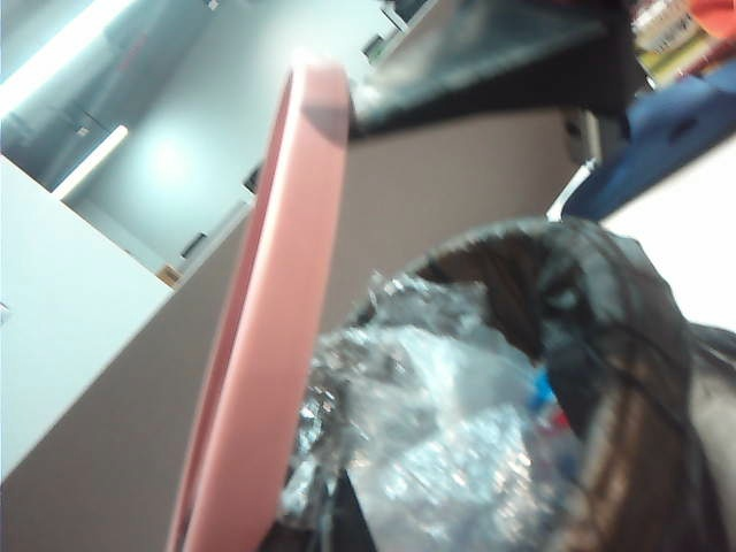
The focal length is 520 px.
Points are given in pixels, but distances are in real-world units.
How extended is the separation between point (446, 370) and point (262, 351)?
0.114 meters

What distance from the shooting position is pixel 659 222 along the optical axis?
2.008 ft

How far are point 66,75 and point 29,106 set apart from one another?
0.438m

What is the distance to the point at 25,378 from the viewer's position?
1677 mm

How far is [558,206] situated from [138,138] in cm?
525.9

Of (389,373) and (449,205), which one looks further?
(449,205)

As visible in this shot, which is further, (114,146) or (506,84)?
(114,146)

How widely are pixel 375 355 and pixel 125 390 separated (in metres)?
0.418

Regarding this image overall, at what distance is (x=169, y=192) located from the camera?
5.267 m

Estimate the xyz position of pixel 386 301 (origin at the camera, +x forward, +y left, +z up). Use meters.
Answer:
(0.275, -0.005, -0.013)

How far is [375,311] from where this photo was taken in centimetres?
31.2

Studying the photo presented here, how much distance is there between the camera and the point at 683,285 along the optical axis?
51.5 cm

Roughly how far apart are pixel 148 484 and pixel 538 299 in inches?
21.19

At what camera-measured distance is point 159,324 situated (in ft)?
1.894

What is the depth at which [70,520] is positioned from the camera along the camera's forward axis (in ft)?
1.816

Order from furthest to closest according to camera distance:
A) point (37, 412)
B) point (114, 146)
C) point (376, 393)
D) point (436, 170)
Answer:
1. point (114, 146)
2. point (37, 412)
3. point (436, 170)
4. point (376, 393)

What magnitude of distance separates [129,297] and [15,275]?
1.268 ft

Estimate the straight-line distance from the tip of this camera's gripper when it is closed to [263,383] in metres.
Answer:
0.023

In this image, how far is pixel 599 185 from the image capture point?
703 mm

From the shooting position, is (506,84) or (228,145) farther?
(228,145)

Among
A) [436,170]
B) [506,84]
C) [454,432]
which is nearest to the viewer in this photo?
[506,84]

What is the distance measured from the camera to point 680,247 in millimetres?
558

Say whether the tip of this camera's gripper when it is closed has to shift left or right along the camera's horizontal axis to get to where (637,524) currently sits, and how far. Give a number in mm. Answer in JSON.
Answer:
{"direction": "right", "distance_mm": 65}

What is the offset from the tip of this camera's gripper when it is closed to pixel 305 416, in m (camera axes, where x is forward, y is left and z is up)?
(0.187, 0.030, -0.037)

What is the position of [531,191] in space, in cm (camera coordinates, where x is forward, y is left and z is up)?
(75.6, -22.3, 12.5)

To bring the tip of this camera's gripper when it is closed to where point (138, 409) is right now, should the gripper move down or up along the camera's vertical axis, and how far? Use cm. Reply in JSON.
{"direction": "down", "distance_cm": 10.7}

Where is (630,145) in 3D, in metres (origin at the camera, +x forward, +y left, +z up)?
(0.658, -0.317, 0.166)
